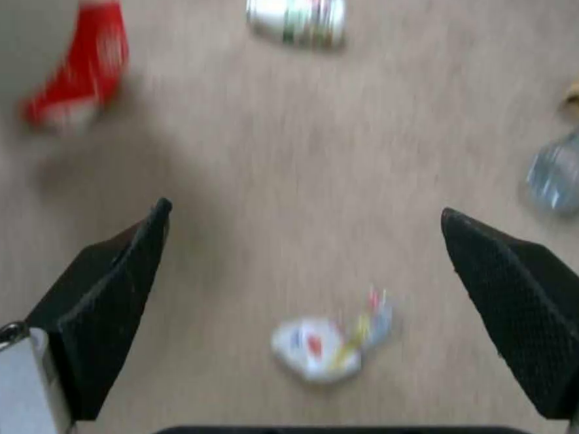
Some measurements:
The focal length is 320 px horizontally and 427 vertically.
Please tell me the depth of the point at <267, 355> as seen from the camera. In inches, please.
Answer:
10.7
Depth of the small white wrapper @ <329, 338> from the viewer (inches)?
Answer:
11.1
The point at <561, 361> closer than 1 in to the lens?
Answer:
no
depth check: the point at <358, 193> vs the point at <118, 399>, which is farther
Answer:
point at <358, 193>
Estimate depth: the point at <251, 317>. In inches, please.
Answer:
11.3
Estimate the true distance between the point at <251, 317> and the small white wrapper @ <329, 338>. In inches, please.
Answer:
2.8
